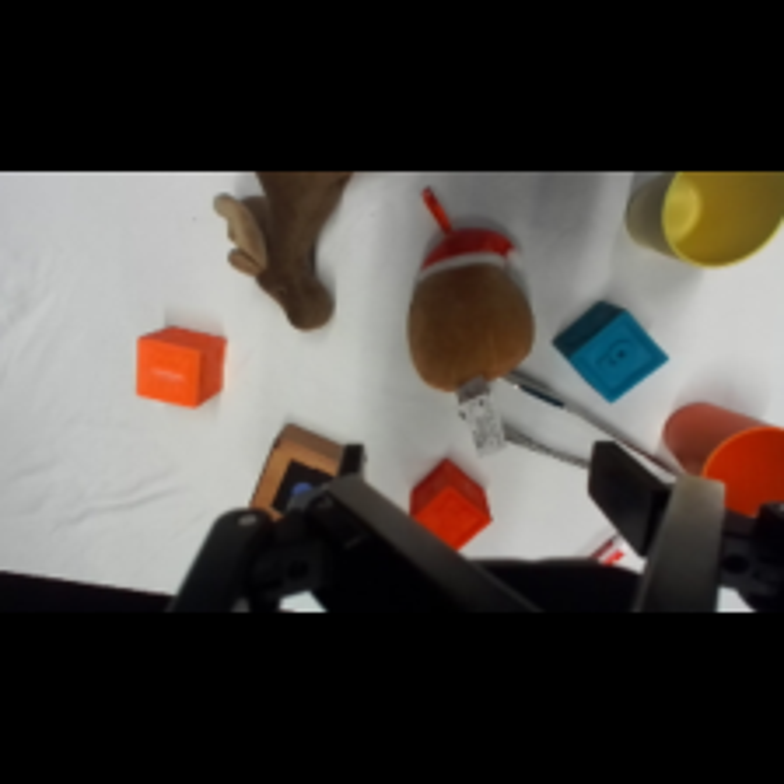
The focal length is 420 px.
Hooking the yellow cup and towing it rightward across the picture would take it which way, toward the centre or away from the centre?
away from the centre
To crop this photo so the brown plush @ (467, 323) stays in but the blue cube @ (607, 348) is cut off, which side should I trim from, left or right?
right
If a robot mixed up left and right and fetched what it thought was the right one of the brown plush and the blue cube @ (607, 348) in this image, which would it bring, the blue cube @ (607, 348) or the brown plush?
the brown plush
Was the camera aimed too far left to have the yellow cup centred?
yes
